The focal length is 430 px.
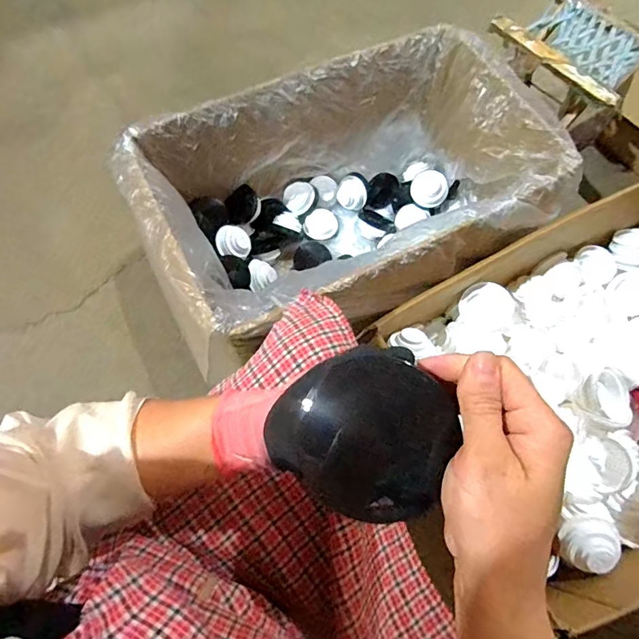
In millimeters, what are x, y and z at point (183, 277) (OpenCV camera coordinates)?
(-197, -62, 626)

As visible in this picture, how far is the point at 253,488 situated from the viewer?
42.2cm

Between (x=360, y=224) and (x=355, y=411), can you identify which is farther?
(x=360, y=224)

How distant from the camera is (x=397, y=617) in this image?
16.60 inches

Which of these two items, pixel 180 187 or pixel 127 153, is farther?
pixel 180 187

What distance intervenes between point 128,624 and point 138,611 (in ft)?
0.039

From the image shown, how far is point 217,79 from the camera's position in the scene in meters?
1.291

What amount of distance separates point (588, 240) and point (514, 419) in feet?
2.608

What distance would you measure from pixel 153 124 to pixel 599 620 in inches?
37.34

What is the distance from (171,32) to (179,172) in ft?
2.597

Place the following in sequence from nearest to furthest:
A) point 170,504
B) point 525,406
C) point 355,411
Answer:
point 525,406 < point 355,411 < point 170,504

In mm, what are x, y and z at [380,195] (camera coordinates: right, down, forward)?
(151, -308, 1070)

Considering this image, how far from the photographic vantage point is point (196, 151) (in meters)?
0.798

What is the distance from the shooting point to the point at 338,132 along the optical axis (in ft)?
2.881

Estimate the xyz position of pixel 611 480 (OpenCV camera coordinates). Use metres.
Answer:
(0.440, 0.242, 0.650)

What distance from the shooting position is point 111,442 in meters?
0.323

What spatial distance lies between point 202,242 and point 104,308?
1.333 ft

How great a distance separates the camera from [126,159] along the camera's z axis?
28.88 inches

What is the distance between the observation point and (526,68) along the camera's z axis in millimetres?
960

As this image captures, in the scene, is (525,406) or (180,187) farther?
(180,187)

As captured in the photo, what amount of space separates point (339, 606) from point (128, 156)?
2.366 ft

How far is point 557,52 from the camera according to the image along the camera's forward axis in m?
0.902

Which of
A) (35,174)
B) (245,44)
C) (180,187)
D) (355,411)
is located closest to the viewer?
(355,411)
